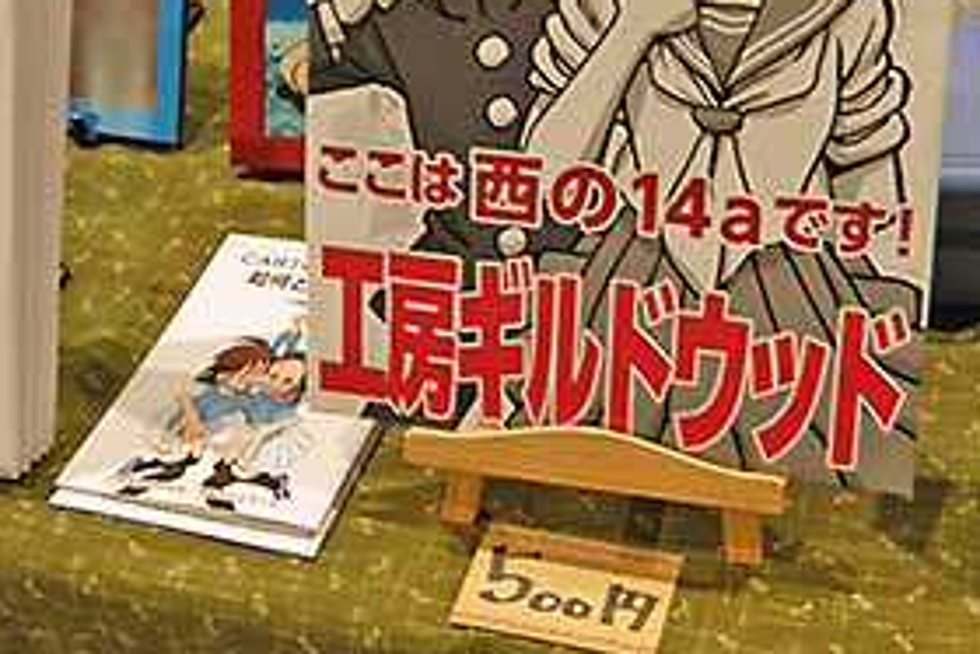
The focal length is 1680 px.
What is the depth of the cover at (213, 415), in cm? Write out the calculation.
Endpoints: (297, 240), (105, 516)
Actual span ~ 16.5 cm
Span in pixels = sqrt((297 - 105)**2 + (516 - 240)**2) = 336 px
Depth = focal length * actual span / span in pixels = 1680 * 16.5 / 336 = 82.5 cm
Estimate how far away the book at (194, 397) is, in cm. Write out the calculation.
Endpoints: (299, 240), (107, 516)
Actual span ~ 16.5 cm
Span in pixels = sqrt((299 - 107)**2 + (516 - 240)**2) = 336 px
Depth = focal length * actual span / span in pixels = 1680 * 16.5 / 336 = 82.5 cm
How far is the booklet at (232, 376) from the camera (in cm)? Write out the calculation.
Endpoints: (303, 243), (111, 517)
Actual span ~ 16.4 cm
Span in pixels = sqrt((303 - 111)**2 + (517 - 243)**2) = 335 px
Depth = focal length * actual span / span in pixels = 1680 * 16.4 / 335 = 82.2 cm
